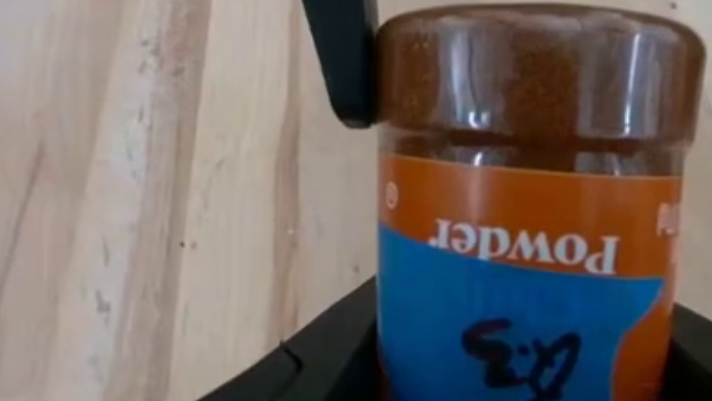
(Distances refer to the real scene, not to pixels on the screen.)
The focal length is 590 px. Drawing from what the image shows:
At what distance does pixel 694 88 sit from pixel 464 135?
0.03 metres

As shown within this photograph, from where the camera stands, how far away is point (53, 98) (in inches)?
12.01

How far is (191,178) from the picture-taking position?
0.27 meters

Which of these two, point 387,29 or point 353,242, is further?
point 353,242

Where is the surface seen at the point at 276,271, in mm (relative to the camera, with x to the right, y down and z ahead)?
(-31, 28, 242)

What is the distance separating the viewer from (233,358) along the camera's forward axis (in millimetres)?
228

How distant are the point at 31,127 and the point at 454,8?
28.3cm

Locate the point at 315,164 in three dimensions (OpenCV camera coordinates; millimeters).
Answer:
(-17, -16, 263)

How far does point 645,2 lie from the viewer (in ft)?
0.91

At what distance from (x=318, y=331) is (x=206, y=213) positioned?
7.43 inches

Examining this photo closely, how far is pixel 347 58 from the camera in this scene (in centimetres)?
7.8

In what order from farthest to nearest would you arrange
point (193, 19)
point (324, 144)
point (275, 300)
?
1. point (193, 19)
2. point (324, 144)
3. point (275, 300)

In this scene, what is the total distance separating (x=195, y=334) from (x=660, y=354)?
0.641 ft

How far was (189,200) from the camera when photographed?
0.26m

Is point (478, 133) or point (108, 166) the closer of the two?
point (478, 133)

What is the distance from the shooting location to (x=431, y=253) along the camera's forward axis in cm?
7.1

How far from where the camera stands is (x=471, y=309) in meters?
0.07
